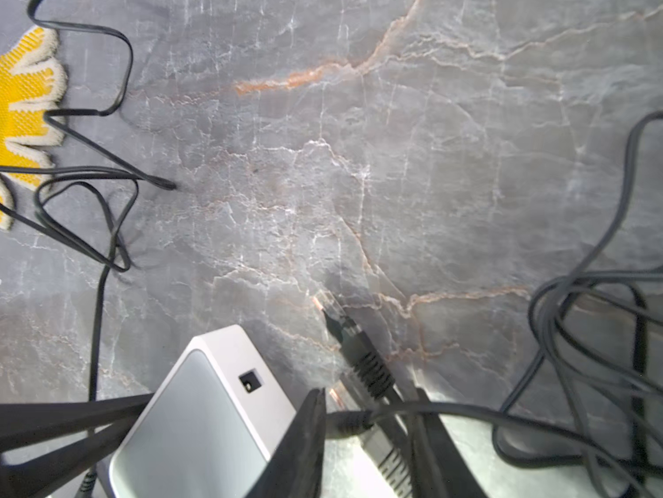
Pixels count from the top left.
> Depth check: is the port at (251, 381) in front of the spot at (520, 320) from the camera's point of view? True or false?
False
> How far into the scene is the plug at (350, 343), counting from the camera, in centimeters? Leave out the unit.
11.2
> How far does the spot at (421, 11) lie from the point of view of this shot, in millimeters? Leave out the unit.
109
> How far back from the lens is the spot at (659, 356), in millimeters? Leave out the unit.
75
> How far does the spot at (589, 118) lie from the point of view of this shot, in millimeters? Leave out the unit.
82
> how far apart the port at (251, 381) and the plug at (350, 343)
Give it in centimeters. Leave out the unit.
5.4
